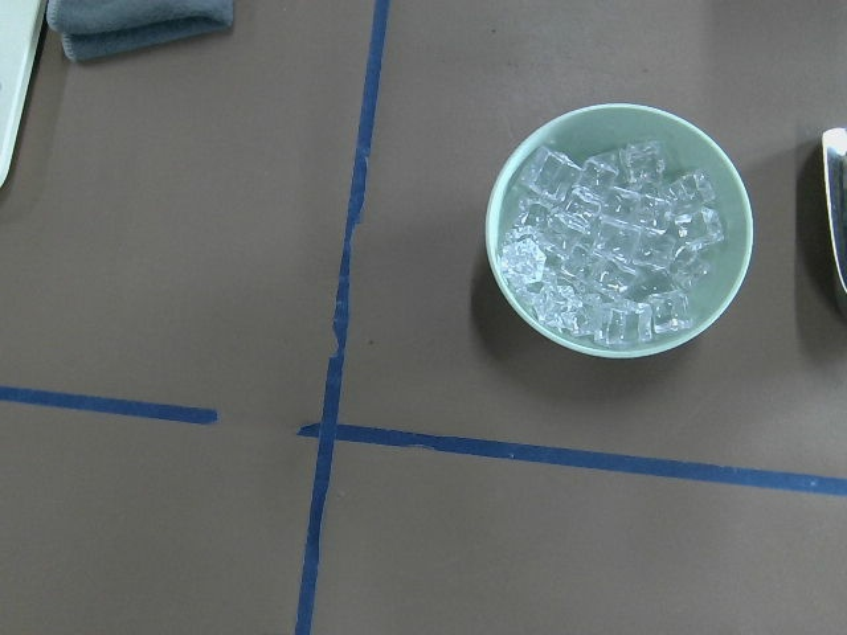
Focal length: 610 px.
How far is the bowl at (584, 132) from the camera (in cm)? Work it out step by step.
True span ~ 13.7 cm
Edges: (486, 230), (752, 230)
Span in pixels = 752 - 486 = 266 px
Distance from the camera = focal length * true span / span in pixels = 610 * 13.7 / 266 = 31.4 cm
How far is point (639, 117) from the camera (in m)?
0.333
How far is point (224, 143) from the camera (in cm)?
41.0
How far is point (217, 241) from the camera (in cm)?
40.2
